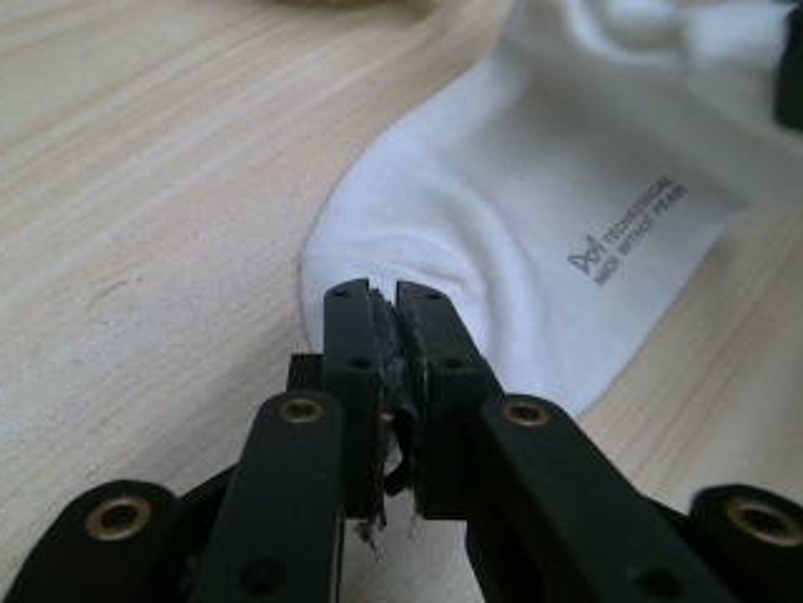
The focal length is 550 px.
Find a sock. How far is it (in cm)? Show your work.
Pixel: (545, 197)
Edge pixels: (466, 72), (663, 311)
Apparent span = √((663 − 466)² + (311 − 72)²) = 310 px
Physical span ≈ 7.8 cm
Depth = focal length × physical span / apparent span = 550 × 7.8 / 310 = 13.8 cm
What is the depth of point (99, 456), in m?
0.099
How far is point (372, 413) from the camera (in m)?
0.074
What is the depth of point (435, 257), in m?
0.115
